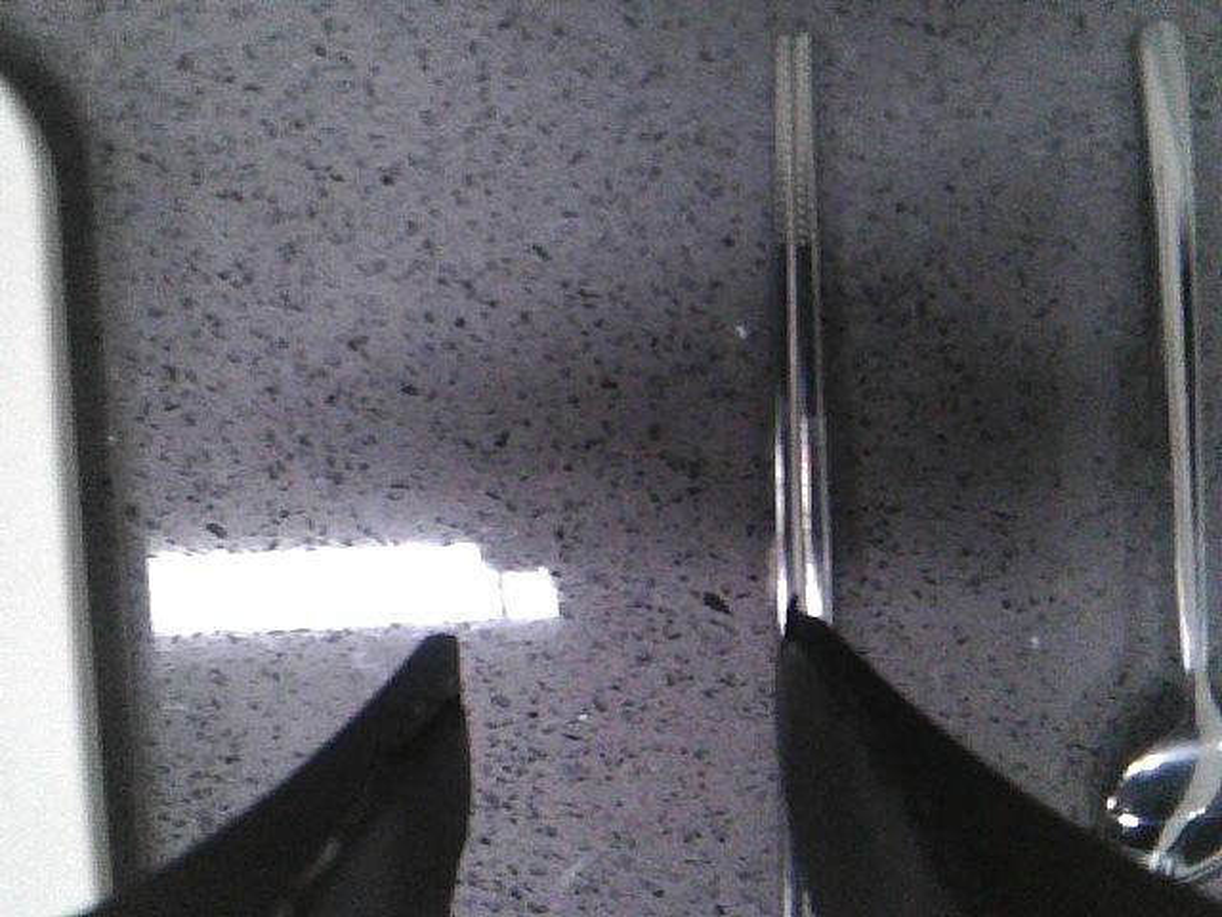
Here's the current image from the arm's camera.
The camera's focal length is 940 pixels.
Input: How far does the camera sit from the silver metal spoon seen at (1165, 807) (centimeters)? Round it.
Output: 20
